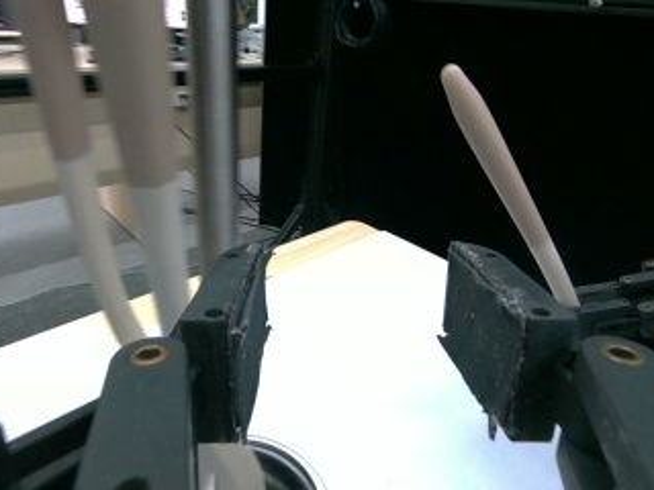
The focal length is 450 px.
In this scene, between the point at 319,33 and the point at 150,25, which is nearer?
the point at 150,25

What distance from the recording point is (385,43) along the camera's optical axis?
137.6 centimetres

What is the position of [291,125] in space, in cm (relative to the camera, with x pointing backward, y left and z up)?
(-157.0, 12.7, 42.3)

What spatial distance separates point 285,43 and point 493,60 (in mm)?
641

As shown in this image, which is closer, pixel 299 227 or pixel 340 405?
pixel 340 405

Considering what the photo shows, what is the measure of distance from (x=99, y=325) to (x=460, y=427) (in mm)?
407

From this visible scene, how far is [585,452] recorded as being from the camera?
2.66 inches

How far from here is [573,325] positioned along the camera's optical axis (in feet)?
0.237

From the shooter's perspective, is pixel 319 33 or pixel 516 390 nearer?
pixel 516 390

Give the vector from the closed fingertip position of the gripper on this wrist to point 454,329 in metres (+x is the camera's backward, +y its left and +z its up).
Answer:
(0.009, -0.021, -0.017)

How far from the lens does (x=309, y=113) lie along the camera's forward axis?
1534mm

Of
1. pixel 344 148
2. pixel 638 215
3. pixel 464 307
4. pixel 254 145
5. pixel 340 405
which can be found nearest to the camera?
pixel 464 307

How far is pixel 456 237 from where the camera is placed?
1.406 metres

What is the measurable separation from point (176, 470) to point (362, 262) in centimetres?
61.6

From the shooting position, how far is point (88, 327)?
1.656 ft

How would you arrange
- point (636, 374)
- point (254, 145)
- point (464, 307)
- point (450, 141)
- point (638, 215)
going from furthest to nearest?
1. point (254, 145)
2. point (450, 141)
3. point (638, 215)
4. point (464, 307)
5. point (636, 374)

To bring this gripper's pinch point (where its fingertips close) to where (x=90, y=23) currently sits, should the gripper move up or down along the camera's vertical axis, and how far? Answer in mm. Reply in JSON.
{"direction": "up", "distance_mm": 54}

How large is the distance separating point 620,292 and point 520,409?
0.911ft

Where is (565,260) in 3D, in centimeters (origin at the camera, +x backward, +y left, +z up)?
(-119.4, -63.8, -4.1)

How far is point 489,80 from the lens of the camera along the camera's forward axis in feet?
3.918

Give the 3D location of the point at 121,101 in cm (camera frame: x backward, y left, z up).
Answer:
(-11.2, 5.2, 3.7)

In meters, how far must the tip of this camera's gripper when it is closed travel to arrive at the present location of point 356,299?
0.467

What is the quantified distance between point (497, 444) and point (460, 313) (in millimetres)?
361

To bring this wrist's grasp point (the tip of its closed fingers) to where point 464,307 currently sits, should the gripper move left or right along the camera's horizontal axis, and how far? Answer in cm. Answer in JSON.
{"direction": "right", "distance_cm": 2.1}

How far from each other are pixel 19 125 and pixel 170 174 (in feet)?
5.203

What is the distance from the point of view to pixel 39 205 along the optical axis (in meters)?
2.167

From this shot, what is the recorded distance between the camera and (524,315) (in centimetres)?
7.4
